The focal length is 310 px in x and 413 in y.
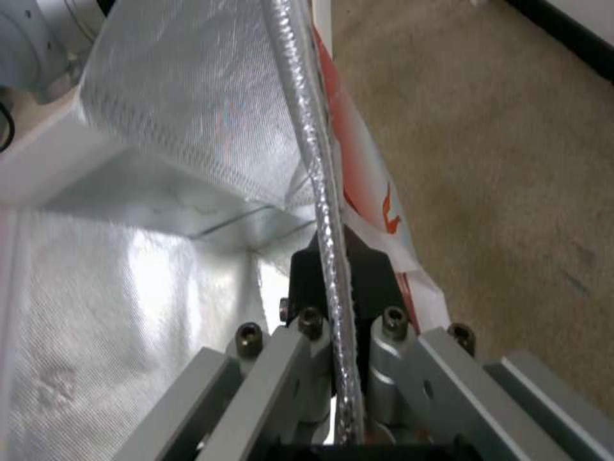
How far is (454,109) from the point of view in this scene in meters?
0.784

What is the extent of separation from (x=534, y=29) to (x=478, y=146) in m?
0.414

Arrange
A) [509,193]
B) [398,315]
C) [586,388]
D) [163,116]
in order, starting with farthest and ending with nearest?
[509,193], [586,388], [163,116], [398,315]

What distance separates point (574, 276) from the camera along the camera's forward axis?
1.777 feet

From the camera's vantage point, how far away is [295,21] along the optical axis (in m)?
0.102

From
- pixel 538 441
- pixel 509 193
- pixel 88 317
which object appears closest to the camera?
pixel 538 441

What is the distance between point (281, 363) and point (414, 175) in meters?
0.687

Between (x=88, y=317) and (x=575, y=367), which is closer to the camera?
(x=88, y=317)

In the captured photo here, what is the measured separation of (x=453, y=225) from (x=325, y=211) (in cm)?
60.6

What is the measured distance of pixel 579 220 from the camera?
23.18 inches

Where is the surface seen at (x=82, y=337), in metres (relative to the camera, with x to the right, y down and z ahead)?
(-0.144, 0.049, 0.199)

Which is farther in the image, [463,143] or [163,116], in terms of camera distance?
[463,143]

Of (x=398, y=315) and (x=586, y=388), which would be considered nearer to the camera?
(x=398, y=315)

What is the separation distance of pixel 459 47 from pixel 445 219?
491 mm

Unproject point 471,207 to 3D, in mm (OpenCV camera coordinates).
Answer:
(346, -43, 641)

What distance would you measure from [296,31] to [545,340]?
593mm

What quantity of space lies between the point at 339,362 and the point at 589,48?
3.392 ft

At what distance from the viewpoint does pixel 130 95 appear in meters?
0.134

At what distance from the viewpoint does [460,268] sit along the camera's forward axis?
22.83 inches

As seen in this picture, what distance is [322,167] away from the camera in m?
0.097

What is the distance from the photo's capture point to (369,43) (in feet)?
3.215

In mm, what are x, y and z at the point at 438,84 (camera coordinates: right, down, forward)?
(362, -307, 835)

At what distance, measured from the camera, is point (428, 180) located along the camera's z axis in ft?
2.262
